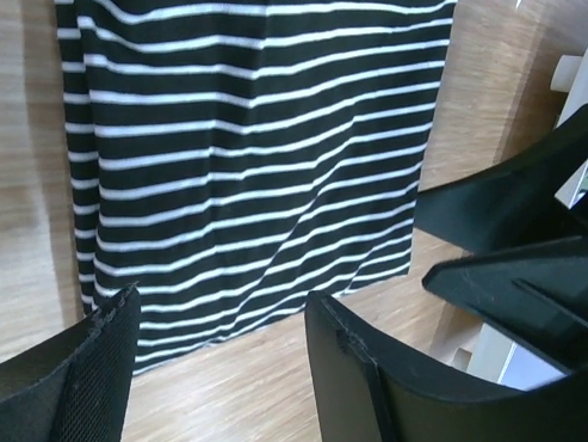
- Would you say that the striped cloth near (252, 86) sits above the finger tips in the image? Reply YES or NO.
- YES.
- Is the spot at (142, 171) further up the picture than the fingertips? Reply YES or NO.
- YES.
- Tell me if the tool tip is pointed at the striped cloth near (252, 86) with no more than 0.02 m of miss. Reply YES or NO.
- NO.
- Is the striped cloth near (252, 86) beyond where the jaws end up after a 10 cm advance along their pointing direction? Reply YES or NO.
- NO.
